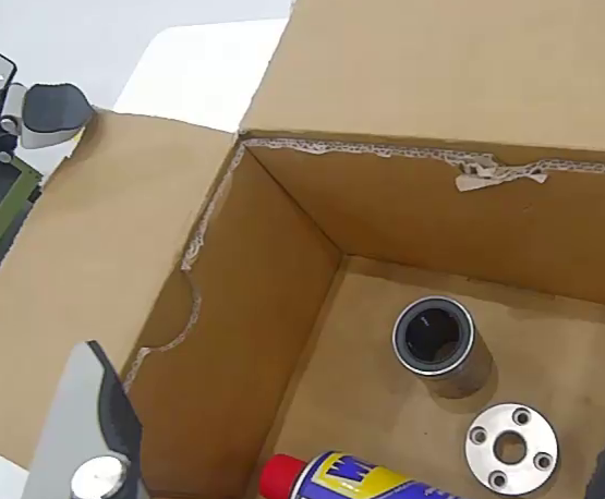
For the box near (572, 48) versus the point at (188, 296), closer to the camera is the box near (572, 48).
For the point at (447, 429) versus the point at (497, 202), closer to the camera is the point at (497, 202).
For the point at (32, 350) versus the point at (37, 41), closer to the camera is the point at (32, 350).
For the point at (442, 95) versus the point at (407, 215), closer to the camera is the point at (442, 95).
Taking depth into account, the point at (32, 350) and the box near (572, 48) are 13 inches apart.
Taking depth into account, the point at (37, 41) and the point at (442, 95) are 104 inches apart.
